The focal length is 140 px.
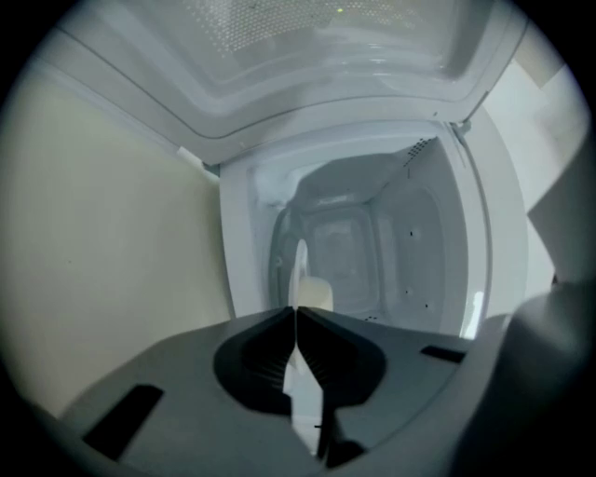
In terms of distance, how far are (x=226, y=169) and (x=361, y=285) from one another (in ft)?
1.15

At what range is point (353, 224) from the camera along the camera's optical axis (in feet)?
1.07

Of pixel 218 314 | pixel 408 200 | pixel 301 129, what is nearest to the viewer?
pixel 301 129

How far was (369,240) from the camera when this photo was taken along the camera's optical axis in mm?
316

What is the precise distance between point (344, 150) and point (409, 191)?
0.11 m

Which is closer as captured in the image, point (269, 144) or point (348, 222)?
point (269, 144)

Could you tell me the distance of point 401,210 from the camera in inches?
7.27

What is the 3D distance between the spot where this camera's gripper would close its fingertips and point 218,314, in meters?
0.09

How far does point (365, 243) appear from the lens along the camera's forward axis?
31.9cm

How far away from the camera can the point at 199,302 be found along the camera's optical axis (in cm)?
9.8

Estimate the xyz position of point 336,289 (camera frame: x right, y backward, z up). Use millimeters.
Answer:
(94, -329, -127)

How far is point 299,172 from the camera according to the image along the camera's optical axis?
6.53 inches

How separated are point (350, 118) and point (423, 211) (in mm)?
139

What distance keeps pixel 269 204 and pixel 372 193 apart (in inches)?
8.28

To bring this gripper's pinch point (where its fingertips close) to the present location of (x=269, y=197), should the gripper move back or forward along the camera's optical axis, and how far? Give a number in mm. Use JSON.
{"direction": "forward", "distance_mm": 50}

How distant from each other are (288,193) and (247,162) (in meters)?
0.09

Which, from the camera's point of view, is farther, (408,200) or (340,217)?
(340,217)

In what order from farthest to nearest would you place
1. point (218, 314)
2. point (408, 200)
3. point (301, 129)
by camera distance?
point (408, 200), point (218, 314), point (301, 129)

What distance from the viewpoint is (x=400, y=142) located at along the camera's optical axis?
92 mm

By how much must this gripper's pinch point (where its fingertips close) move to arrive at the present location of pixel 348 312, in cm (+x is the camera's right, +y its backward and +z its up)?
(11.8, -20.7, -13.4)

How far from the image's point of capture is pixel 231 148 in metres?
0.09

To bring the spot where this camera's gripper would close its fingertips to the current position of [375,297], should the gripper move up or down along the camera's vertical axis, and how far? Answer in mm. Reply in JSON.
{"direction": "down", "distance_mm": 95}

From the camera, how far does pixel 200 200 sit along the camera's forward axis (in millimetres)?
115

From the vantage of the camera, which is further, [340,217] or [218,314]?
[340,217]

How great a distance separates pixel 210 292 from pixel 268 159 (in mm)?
127

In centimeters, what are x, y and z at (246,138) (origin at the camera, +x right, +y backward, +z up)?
(-3.7, -8.5, 7.1)

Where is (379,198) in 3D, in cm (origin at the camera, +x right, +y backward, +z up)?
(16.0, -25.0, 7.7)
